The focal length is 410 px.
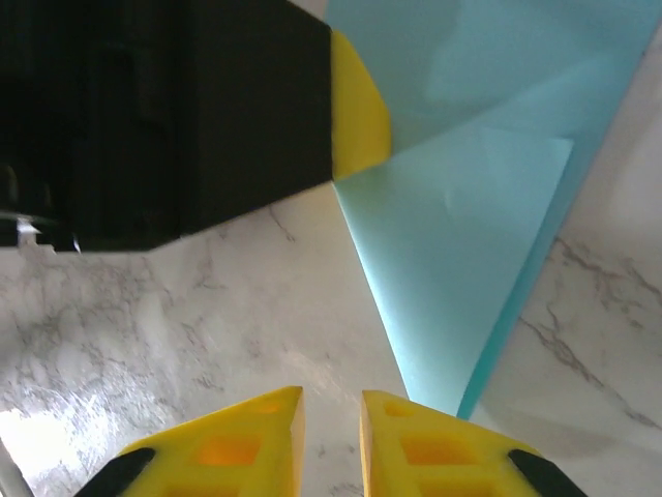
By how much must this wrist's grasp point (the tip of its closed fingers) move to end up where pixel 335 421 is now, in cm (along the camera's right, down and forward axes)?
(0.1, 2.0, 4.1)

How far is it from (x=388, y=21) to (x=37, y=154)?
0.109 metres

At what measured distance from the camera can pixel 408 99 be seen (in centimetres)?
12.7

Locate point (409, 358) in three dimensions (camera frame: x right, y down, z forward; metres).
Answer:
(0.024, 0.032, 0.123)

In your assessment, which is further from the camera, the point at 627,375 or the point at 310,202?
the point at 310,202

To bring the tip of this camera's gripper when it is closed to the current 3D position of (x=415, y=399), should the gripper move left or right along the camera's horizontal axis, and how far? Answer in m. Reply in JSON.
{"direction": "right", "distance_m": 0.025}

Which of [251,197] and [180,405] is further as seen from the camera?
[180,405]

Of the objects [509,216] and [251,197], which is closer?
[251,197]

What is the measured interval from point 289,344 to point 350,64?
0.093 metres

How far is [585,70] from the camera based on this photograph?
0.103m

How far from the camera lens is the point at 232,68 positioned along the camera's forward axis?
85 millimetres

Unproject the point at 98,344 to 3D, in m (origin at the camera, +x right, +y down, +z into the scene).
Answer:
(-0.117, 0.047, 0.204)

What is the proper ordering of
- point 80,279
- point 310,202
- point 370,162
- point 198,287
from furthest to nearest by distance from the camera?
point 80,279 > point 198,287 > point 310,202 > point 370,162

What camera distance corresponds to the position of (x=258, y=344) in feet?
0.500

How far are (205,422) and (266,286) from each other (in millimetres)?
81

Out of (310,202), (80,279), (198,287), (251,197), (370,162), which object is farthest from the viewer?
(80,279)

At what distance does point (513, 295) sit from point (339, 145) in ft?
0.201

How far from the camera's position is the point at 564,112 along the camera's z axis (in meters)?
0.105

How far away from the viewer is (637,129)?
97mm

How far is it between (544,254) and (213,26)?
0.095 meters

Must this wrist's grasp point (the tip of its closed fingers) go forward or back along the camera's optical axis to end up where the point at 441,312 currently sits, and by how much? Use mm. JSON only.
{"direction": "forward", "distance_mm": 26}

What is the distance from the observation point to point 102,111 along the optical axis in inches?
3.14

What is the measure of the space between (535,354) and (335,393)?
0.206 ft

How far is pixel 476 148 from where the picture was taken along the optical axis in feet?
0.380

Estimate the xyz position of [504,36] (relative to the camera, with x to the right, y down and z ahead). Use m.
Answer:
(0.049, -0.060, 0.113)

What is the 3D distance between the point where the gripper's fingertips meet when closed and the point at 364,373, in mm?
39

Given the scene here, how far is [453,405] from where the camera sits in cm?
11.6
